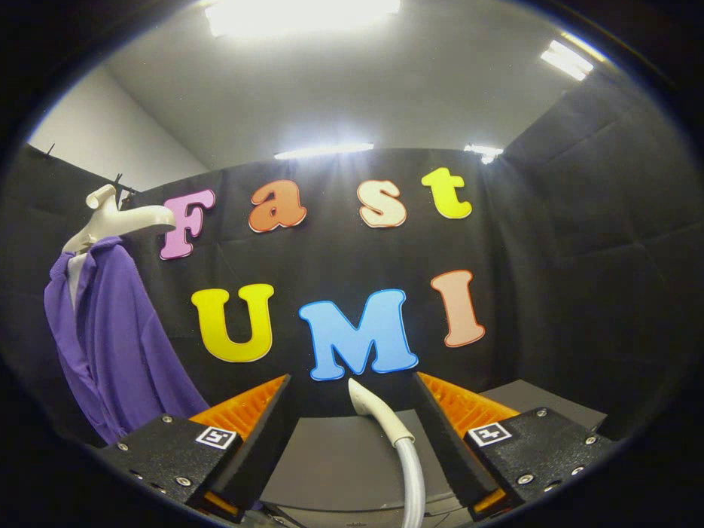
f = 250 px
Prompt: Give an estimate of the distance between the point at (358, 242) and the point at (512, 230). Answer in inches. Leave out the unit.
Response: 23.0

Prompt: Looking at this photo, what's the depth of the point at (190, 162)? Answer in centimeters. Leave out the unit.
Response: 224.3

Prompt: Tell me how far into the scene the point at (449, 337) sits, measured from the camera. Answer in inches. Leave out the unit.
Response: 29.5

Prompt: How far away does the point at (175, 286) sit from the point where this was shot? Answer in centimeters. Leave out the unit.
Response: 77.3

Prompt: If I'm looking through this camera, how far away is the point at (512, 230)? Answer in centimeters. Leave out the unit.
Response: 77.8

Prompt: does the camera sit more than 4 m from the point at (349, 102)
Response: No

